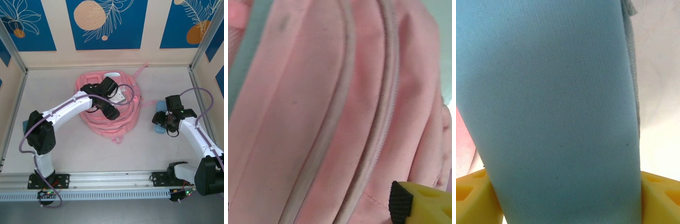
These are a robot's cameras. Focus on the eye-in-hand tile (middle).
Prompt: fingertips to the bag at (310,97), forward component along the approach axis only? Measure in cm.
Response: around 4.5 centimetres

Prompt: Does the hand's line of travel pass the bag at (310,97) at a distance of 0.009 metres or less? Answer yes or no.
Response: no

